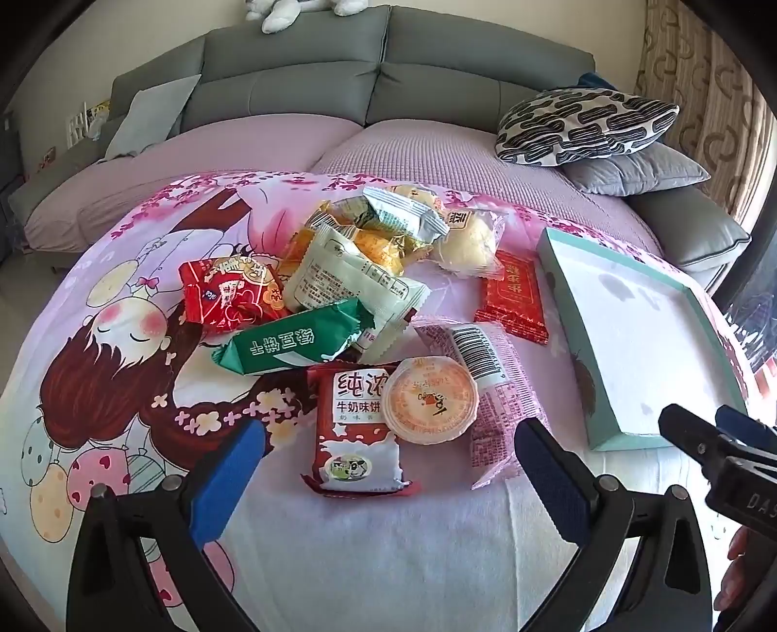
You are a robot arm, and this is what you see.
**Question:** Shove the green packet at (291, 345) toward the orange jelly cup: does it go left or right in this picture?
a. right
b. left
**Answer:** a

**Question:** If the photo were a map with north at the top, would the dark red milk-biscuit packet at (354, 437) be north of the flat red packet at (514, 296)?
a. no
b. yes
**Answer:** a

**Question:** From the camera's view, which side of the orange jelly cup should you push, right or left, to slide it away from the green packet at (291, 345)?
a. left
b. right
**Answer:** a

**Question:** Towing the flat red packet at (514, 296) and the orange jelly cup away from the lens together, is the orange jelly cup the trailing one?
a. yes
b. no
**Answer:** a

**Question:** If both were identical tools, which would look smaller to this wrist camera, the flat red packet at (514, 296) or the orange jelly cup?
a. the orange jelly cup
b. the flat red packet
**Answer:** b

